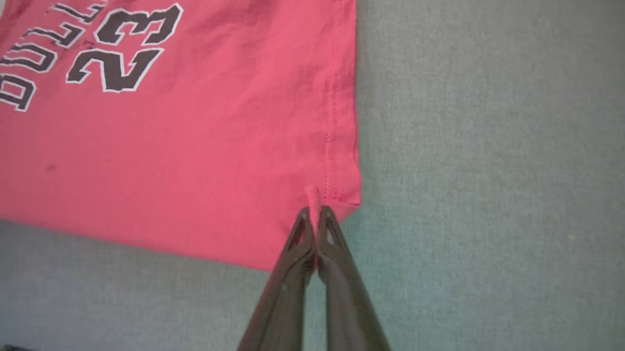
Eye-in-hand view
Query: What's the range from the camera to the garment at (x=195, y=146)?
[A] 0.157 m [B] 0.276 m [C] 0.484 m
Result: A
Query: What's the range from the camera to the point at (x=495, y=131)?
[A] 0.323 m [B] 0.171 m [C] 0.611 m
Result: B
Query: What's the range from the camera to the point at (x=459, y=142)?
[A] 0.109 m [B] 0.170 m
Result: B
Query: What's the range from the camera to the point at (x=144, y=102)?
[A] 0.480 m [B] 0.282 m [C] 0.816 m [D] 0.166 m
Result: D
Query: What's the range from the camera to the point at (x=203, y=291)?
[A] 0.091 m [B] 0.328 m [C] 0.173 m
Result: C
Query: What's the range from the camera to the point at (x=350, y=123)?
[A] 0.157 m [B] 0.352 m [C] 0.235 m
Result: A
